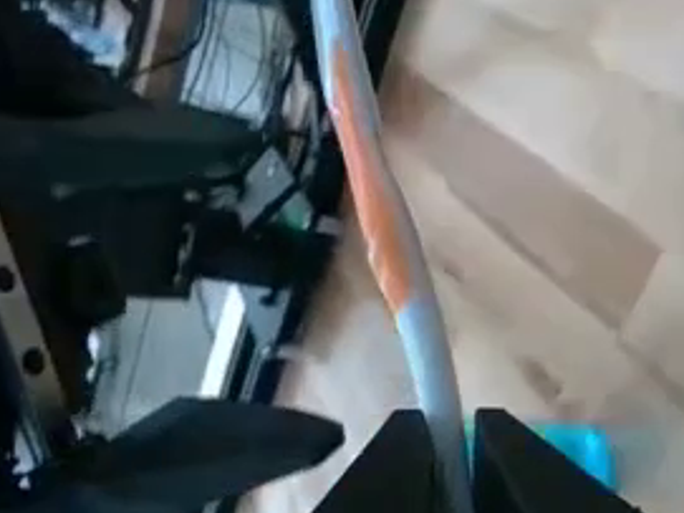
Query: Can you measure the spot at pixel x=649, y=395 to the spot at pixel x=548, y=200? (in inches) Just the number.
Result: 5.1
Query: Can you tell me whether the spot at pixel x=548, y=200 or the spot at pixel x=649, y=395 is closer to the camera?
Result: spot at pixel x=649, y=395
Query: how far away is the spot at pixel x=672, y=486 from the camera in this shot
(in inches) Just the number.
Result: 12.7
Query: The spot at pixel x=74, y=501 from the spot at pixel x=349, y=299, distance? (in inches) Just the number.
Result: 17.0
